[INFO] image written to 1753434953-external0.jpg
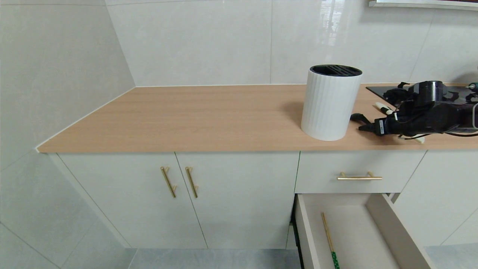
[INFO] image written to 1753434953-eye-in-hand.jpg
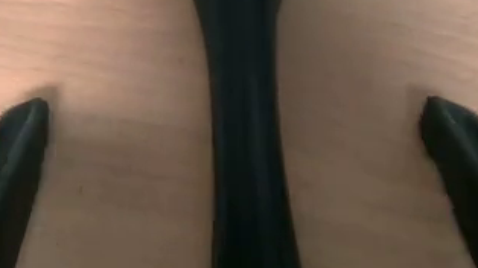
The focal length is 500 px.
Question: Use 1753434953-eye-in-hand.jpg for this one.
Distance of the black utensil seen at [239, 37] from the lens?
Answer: 4.9 inches.

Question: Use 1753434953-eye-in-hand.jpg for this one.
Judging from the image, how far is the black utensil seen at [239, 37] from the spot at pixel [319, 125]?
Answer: 1.3 inches.

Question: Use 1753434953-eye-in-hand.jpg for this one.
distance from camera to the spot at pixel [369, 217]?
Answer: 5.2 inches.

